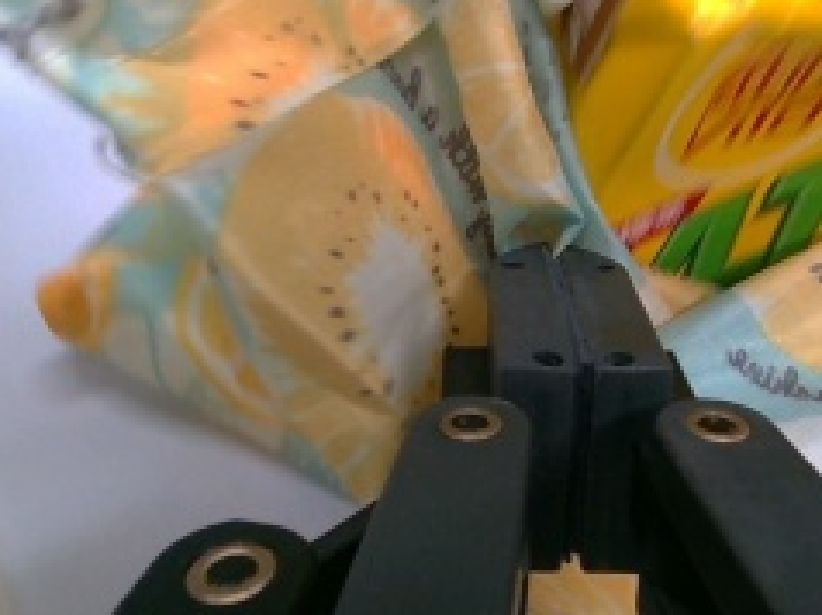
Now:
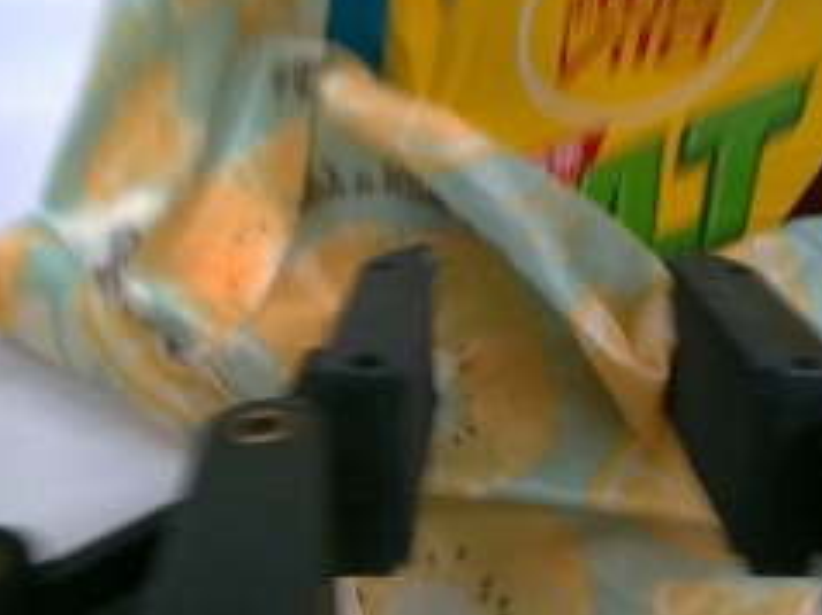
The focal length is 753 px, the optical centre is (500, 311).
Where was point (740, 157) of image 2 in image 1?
[814, 200]
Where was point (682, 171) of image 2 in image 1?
[761, 214]
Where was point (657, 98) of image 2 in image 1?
[757, 161]
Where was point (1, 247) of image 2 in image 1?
[91, 270]
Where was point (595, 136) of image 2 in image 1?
[698, 194]
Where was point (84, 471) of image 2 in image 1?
[181, 482]
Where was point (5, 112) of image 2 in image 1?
[28, 98]
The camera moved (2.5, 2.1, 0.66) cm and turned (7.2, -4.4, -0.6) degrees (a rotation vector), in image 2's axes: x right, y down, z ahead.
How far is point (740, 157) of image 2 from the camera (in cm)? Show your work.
Match in image 1: (814, 200)
Lens distortion: small
With the camera's turn undone = (814, 200) rotated by (-7.2, 4.4, 0.6) degrees = (881, 297)
Disparity in x = 881 − 740 = 141 px
Pixels from centre = 881 − 500 = 381 px
Depth = (focal length × move right − pixels from centre × move ahead) ÷ disparity = (753 × 2.5 − 381 × 0.66) ÷ 141 = (1882.5 − 251.46) ÷ 141 = 1631.04 ÷ 141 = 11.6 cm
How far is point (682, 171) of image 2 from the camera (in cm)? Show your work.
Match in image 1: (761, 214)
Lens distortion: small
With the camera's turn undone = (761, 214) rotated by (-7.2, 4.4, 0.6) degrees = (826, 311)
Disparity in x = 826 − 682 = 144 px
Pixels from centre = 826 − 500 = 326 px
Depth = (focal length × move right − pixels from centre × move ahead) ÷ disparity = (753 × 2.5 − 326 × 0.66) ÷ 144 = (1882.5 − 215.16) ÷ 144 = 1667.34 ÷ 144 = 11.6 cm
